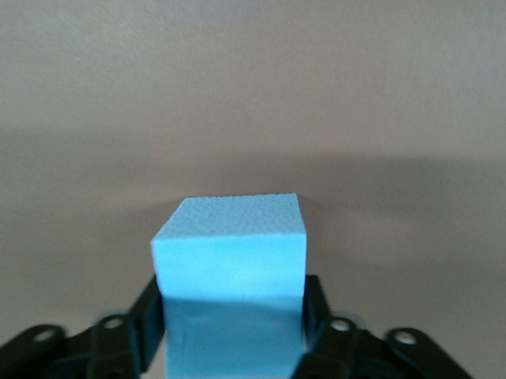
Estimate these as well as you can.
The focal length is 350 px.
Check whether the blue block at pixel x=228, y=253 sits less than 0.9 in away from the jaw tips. No.
